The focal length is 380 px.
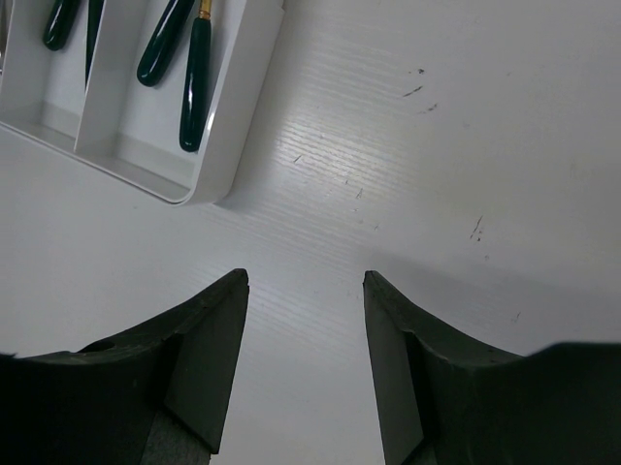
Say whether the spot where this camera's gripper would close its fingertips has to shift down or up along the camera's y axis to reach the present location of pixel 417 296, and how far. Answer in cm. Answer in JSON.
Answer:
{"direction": "down", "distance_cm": 2.2}

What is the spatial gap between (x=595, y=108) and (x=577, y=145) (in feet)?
0.064

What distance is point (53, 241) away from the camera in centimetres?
32.9

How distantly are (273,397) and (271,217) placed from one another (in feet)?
0.427

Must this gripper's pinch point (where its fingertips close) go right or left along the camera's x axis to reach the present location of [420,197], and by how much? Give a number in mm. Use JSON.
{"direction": "right", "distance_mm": 65}

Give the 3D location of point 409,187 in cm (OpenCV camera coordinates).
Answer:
(5.3, -2.5, 22.5)

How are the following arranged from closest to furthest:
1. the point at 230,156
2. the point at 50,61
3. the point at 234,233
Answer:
the point at 230,156, the point at 234,233, the point at 50,61

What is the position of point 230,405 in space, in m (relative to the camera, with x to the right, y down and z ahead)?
(-0.067, 0.133, 0.285)

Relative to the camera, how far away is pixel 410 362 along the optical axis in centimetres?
7.2

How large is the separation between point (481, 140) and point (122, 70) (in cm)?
24.6

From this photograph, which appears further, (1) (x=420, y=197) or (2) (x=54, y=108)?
(2) (x=54, y=108)

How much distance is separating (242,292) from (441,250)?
13.0 cm

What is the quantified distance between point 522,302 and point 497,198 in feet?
0.198

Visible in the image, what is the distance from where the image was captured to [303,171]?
246 millimetres

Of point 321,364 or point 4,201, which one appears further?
point 4,201

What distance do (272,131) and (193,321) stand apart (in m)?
0.180

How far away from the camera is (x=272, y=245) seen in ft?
0.849

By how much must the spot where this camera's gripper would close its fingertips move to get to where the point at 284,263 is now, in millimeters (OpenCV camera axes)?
(-17, 3, 108)

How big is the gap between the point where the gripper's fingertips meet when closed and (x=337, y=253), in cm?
9.7

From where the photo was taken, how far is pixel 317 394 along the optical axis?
26.0 cm

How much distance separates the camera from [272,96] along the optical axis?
0.247 m

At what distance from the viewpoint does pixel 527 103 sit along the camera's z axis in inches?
7.87

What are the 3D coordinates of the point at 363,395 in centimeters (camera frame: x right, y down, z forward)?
(2.9, 10.9, 24.9)

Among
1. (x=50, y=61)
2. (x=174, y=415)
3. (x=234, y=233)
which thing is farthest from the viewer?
(x=50, y=61)

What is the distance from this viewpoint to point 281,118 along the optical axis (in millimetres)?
247

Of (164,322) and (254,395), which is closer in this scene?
(164,322)

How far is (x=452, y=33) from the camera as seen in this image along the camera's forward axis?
8.19 inches
